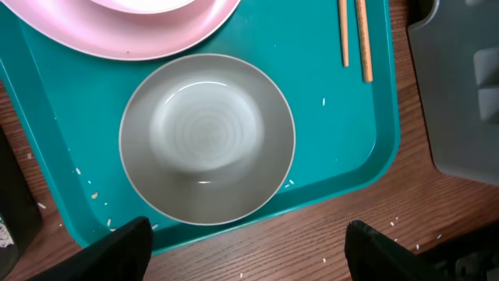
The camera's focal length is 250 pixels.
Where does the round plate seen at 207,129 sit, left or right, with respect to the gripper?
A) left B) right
A
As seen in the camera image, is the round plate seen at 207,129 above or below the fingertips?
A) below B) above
B
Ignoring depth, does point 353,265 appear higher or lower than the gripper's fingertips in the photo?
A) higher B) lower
B
